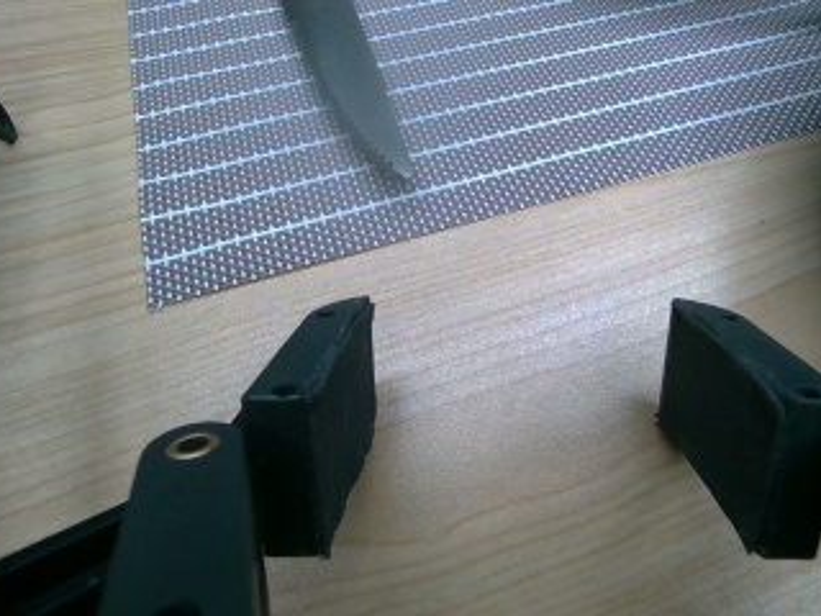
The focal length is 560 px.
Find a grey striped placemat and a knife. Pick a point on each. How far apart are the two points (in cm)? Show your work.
Grey striped placemat: at (563, 96), depth ≈ 15.3 cm
Knife: at (337, 52), depth ≈ 15.4 cm
Offset across the image ≈ 6.4 cm
Depth offset = 15.4 − 15.3 = 0.1 cm
Distance = √(offset across the image² + depth offset²) = √(6.4² + 0.1²) = 6.4 cm
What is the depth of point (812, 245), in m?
0.129
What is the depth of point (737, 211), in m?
0.134
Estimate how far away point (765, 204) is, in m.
0.135
